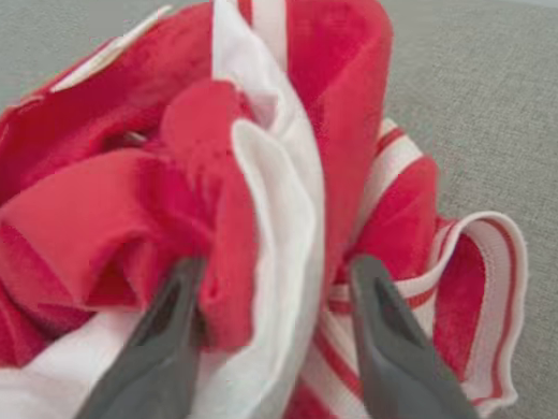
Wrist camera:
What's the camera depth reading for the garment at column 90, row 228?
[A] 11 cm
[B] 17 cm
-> [A]
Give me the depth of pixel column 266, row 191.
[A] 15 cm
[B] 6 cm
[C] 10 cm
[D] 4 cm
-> [C]
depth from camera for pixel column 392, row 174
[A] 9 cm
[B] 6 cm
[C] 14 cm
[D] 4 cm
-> [C]
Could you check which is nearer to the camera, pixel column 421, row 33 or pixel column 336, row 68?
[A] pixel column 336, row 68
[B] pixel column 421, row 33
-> [A]
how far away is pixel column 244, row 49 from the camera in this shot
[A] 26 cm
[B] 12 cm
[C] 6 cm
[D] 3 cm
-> [B]
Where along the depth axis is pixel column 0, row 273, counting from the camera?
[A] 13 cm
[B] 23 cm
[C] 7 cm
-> [A]
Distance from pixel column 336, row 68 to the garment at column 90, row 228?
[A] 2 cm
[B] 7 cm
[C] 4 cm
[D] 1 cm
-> [B]
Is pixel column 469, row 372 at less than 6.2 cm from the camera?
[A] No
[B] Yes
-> [A]
